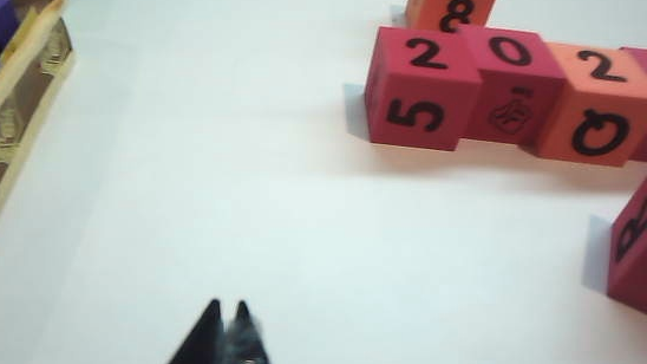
The breadth of the red block seen at (423, 84) is about 6.5cm.
The z-distance from the camera to the red block seen at (423, 84) is 28.8cm.
